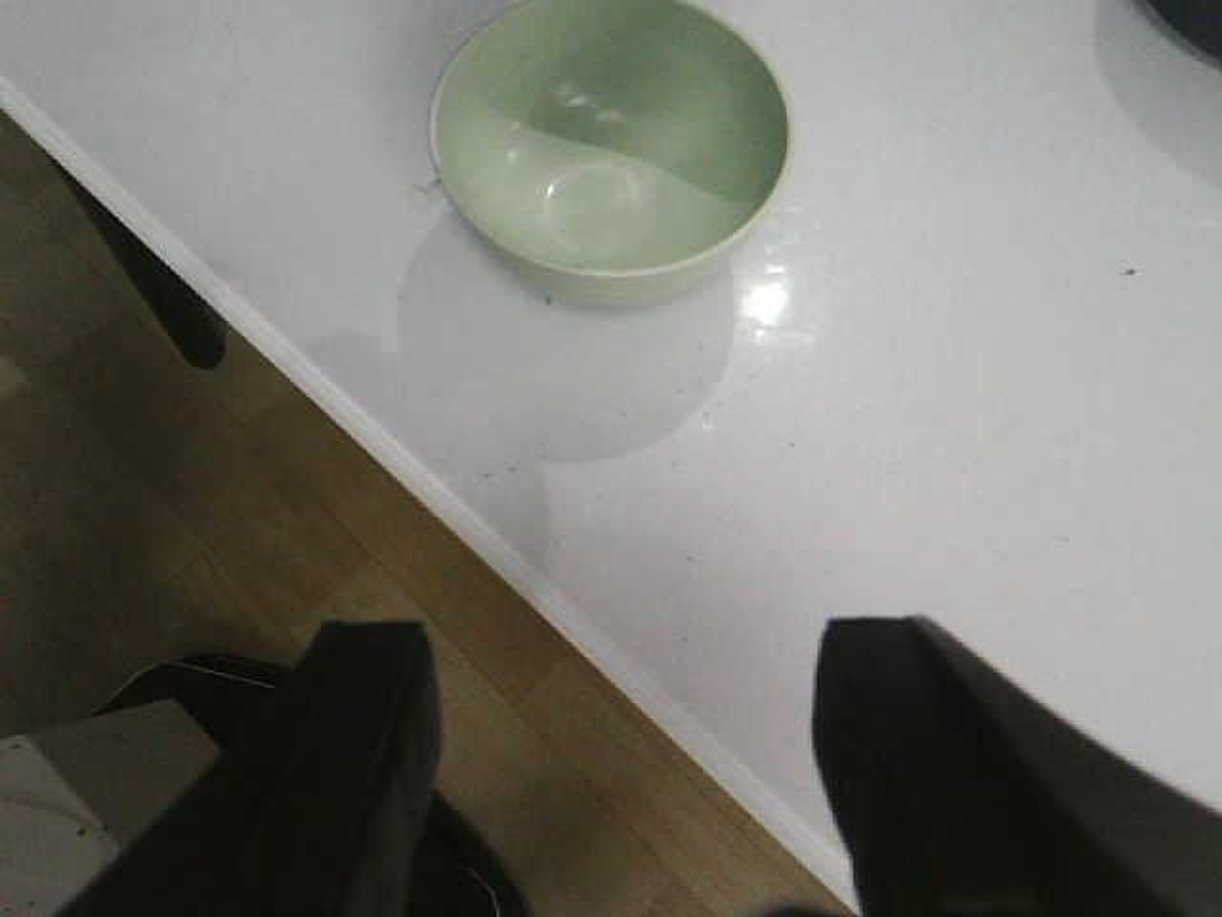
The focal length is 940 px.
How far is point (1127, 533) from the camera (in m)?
0.350
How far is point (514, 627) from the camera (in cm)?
109.4
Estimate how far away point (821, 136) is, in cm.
42.1
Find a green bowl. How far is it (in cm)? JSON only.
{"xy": [613, 132], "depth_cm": 40.6}
